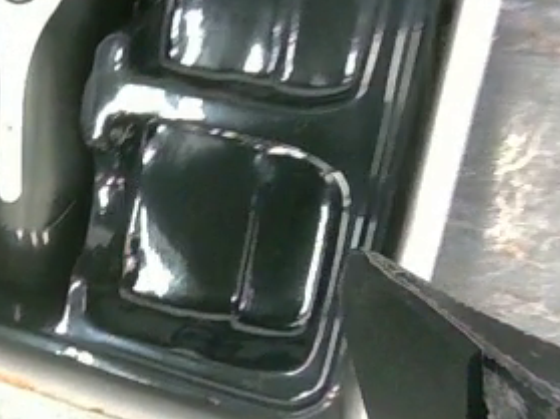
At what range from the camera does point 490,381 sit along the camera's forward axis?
96mm

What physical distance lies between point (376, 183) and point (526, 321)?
8.2 centimetres

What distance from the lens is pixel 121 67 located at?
173mm

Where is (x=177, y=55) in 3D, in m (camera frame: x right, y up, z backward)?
(-0.024, 0.036, -0.181)

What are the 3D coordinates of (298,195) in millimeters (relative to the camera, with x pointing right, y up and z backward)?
(3, 3, -179)

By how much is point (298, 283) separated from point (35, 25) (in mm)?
86

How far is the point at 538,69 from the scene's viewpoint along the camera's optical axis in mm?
212

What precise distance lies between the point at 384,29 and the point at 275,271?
6.0cm

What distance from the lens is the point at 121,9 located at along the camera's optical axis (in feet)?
0.606

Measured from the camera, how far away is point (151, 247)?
190 millimetres

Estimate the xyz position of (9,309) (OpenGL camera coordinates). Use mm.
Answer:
(-69, -26, -195)

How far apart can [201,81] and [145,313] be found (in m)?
0.057

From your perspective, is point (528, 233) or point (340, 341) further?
point (528, 233)

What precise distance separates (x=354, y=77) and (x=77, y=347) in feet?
0.296

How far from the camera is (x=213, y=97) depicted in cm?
17.5

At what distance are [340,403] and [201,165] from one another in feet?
0.199

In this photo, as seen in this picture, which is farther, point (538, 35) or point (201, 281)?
point (538, 35)

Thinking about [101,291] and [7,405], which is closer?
[101,291]

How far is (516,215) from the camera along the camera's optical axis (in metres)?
0.221

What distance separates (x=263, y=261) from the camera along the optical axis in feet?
0.609

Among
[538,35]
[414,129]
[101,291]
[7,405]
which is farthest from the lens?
[7,405]

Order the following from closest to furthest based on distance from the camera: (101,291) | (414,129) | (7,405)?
(414,129)
(101,291)
(7,405)

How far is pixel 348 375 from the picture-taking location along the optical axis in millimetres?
177
